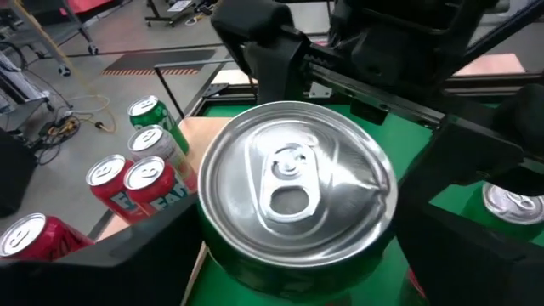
If the camera were rotated 180 degrees about its viewing axis, would the red can near (106, 172) appear to the left of the gripper?
(A) yes (B) no
-> B
When listing objects in order starting from the image's right edge, does the green Sprite can near (148, 110) come before or after the gripper?
(A) before (B) after
-> B
